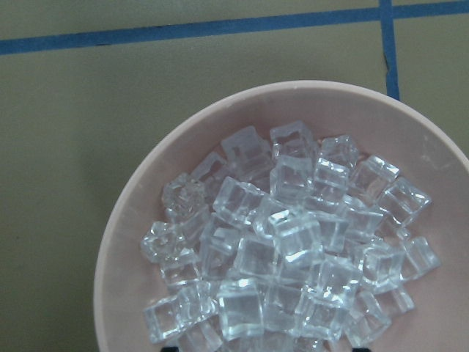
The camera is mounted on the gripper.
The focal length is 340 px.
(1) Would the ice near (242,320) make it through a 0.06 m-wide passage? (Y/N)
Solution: Y
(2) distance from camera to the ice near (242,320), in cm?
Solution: 20
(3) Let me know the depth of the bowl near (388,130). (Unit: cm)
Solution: 18
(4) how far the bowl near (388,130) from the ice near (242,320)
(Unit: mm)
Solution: 135
